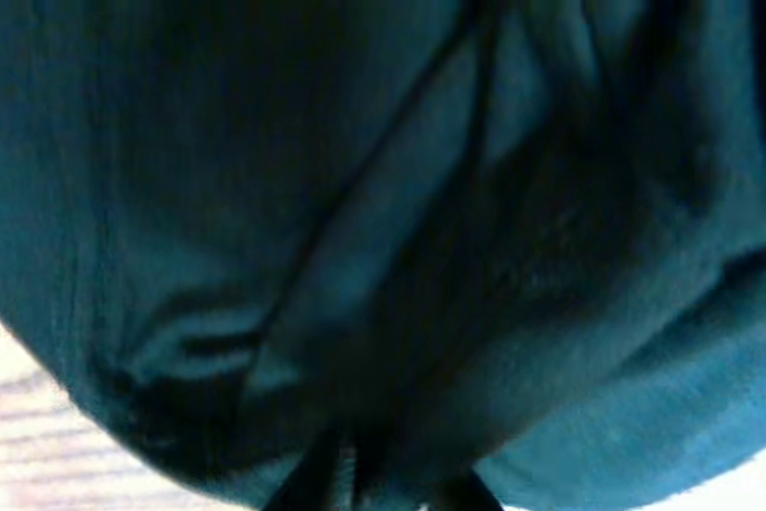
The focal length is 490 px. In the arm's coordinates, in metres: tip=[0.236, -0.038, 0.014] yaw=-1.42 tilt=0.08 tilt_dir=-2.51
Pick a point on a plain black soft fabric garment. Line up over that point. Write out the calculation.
Plain black soft fabric garment: pixel (422, 250)
Where the gripper would land: (382, 396)
Gap right in the picture ≈ 0.008 m
Gap up in the picture ≈ 0.032 m
Picture right, in the arm's axes = (cos(yaw), sin(yaw)) = (cos(-1.42), sin(-1.42)) = (0.150, -0.989)
Picture up, in the arm's axes = (-sin(yaw), cos(yaw)) = (0.989, 0.150)
Move = gap right × picture right + gap up × picture up = 0.008 × (0.150, -0.989) + 0.032 × (0.989, 0.150) = (0.033, -0.003) m
Target = tip + move = (0.236, -0.038) + (0.033, -0.003) = (0.269, -0.041) m
Length of the move = √(0.033² + (-0.003)²) = 0.033 m
Lined up already (within 0.02 m)? 0.033 ≥ 0.02, so no
